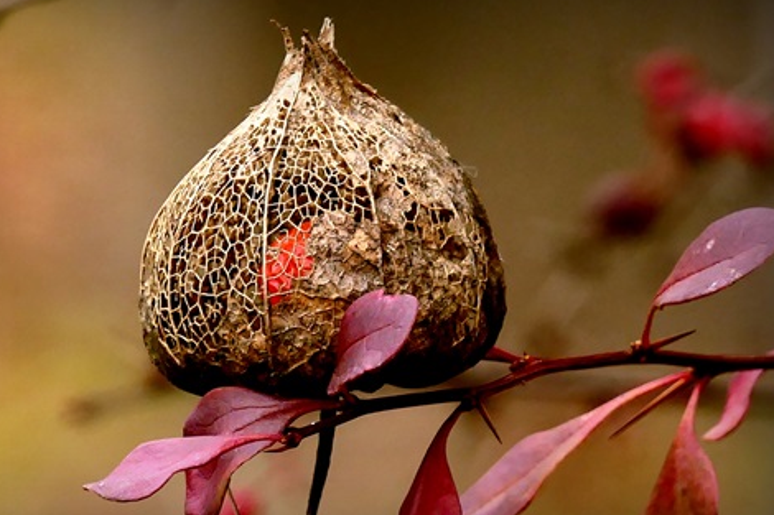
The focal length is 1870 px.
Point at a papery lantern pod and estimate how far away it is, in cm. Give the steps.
Position in the image: (318, 241)
Edges: (140, 310), (470, 185)
Size in pixels = √((470 − 140)² + (310 − 185)²) = 353 px
Actual size ≈ 3.9 cm
Depth = focal length × actual size ÷ size in pixels = 1870 × 3.9 ÷ 353 = 20.7 cm
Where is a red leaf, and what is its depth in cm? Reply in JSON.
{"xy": [531, 471], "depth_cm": 19.6}
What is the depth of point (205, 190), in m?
0.21
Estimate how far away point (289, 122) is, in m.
0.21
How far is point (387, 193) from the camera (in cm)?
20.6
